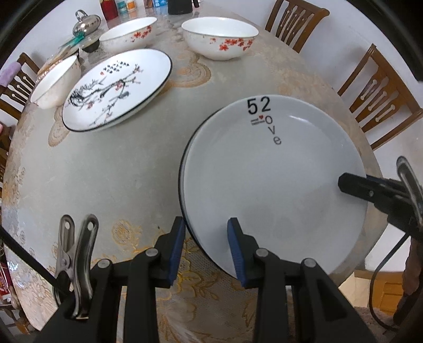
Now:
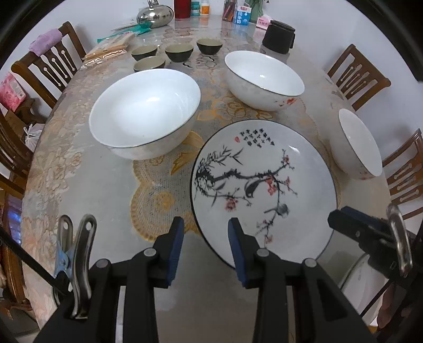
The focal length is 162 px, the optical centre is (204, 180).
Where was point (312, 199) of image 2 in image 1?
[154, 80]
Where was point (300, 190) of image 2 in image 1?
[145, 79]
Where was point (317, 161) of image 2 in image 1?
[158, 55]
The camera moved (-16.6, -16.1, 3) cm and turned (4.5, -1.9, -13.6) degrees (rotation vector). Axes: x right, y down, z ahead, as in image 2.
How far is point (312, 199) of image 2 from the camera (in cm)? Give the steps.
Same point in image 1: (154, 80)
Lens distortion: too large to triangulate
Estimated depth ≈ 17.0 cm
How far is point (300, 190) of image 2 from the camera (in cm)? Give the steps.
Same point in image 1: (145, 79)
Lens distortion: too large to triangulate
Estimated depth ≈ 17.7 cm
